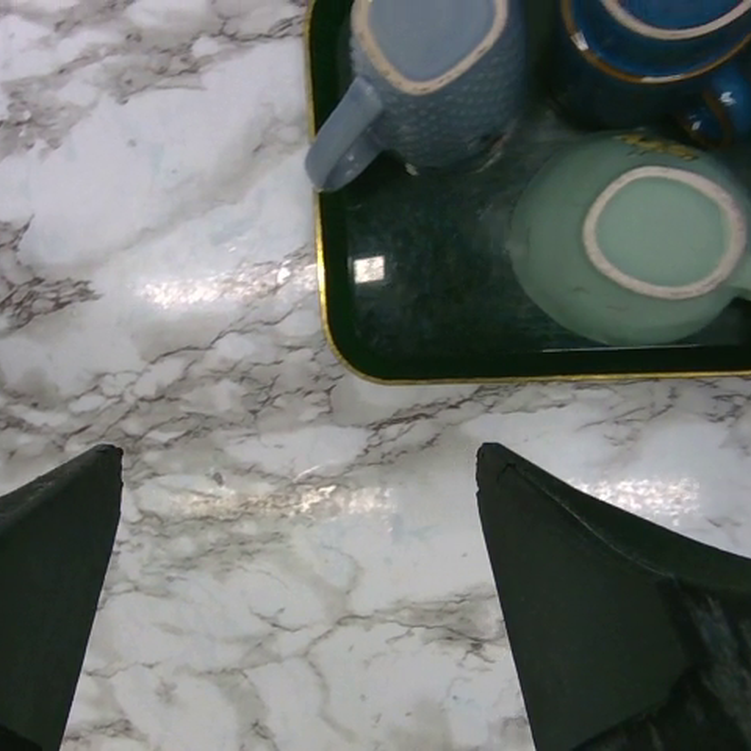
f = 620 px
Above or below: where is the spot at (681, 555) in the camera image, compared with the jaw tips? below
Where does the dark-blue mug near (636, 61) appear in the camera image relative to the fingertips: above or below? above
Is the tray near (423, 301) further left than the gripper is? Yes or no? no
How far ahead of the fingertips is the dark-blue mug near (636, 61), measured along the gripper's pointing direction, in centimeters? 11.9 cm
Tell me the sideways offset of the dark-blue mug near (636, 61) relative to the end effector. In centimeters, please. right 10.6 cm
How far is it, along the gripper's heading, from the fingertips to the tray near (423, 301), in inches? 5.2 in
